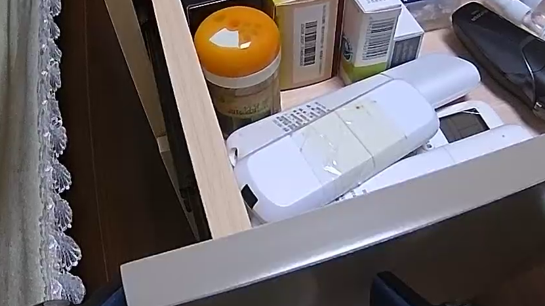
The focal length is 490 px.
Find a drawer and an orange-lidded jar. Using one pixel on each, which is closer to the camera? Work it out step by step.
Drawer: pixel (250, 301), depth ≈ 12.8 cm
Orange-lidded jar: pixel (239, 40), depth ≈ 23.7 cm
Depths: 12.8 < 23.7
Answer: drawer
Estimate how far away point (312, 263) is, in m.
0.120
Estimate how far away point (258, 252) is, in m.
0.121
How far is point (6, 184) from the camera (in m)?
0.384
